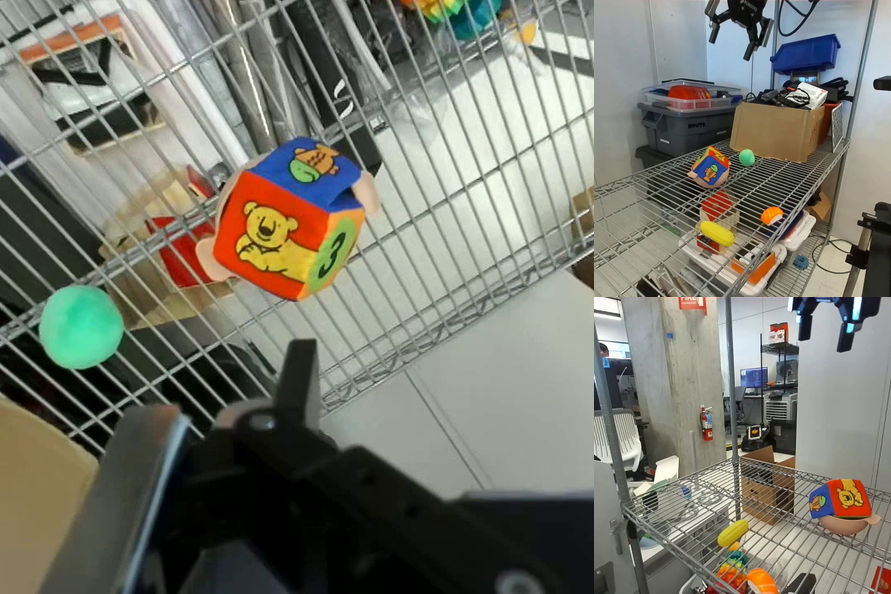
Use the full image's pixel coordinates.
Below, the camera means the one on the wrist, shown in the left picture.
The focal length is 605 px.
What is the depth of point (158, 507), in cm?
9.4
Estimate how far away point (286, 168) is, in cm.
45.2
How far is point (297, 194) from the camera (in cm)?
43.4
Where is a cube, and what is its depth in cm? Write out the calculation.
Location: (287, 223)
Opposite edges: (248, 282), (334, 149)
Size in the image = √((334 - 248)² + (282 - 149)²) = 158 px
True size ≈ 12.5 cm
Distance = focal length × true size / size in the image = 605 × 12.5 / 158 = 47.9 cm
